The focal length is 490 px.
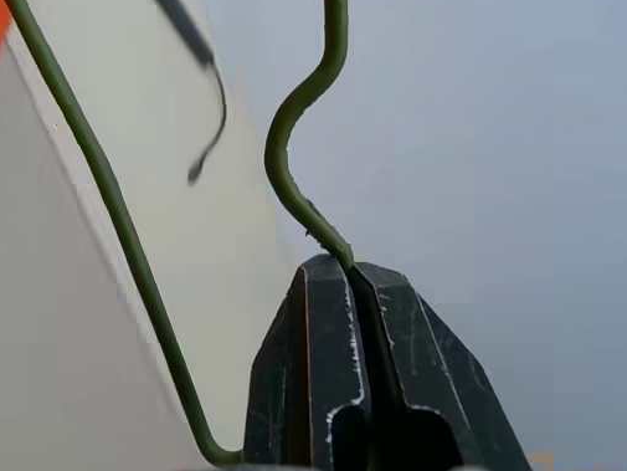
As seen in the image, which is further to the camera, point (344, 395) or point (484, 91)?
point (484, 91)

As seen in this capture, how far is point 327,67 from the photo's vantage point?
0.081 m

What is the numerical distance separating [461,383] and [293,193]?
1.69 inches

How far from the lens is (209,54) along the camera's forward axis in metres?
0.607

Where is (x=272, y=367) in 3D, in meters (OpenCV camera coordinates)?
(-0.006, 0.018, 0.068)

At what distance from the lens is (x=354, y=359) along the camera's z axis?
64 millimetres

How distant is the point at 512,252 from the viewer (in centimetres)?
64.6

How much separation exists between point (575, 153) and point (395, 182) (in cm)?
21.6

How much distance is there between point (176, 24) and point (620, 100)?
1.685 ft

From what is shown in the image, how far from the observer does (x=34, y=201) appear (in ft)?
0.976

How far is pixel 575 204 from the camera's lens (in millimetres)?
613

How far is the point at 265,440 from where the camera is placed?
0.196 feet

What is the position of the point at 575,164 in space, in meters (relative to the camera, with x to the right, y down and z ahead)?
(0.319, -0.086, 0.599)

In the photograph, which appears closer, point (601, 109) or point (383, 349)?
point (383, 349)

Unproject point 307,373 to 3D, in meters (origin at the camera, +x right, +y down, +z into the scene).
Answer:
(-0.001, 0.017, 0.062)

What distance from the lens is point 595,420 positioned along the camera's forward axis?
2.275 ft

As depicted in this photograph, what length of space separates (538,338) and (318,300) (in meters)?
0.686

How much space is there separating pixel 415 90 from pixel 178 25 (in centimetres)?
28.8

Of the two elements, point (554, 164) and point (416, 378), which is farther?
point (554, 164)

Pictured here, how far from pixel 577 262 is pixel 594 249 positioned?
1.00 inches

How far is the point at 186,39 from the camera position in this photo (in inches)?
22.73
